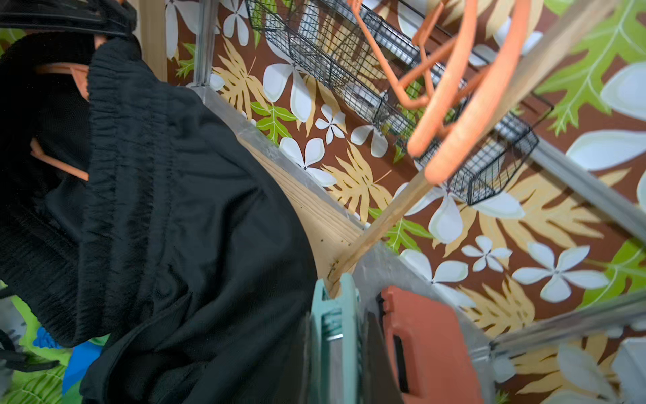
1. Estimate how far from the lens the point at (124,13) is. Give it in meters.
0.151 meters
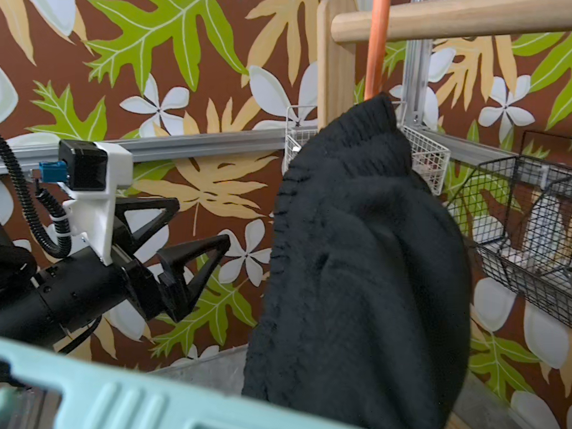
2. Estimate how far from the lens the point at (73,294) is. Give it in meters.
0.310 meters
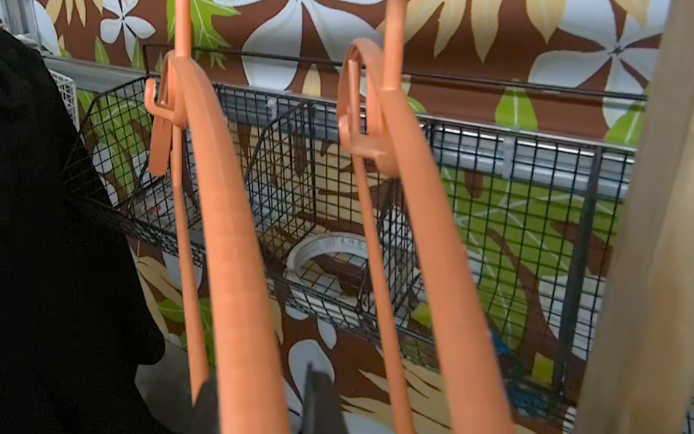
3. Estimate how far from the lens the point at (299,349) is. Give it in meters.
0.651 meters
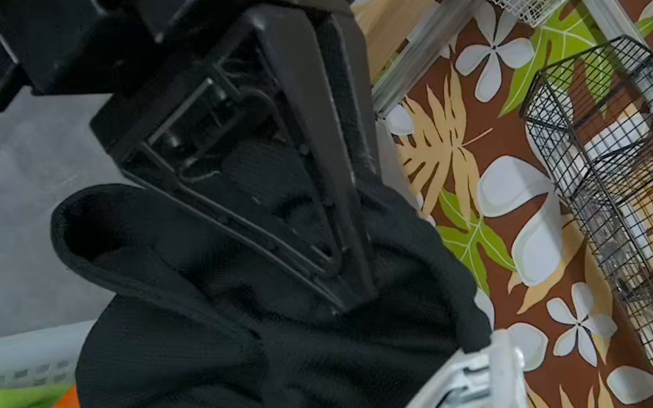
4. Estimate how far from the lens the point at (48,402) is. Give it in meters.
0.320 meters
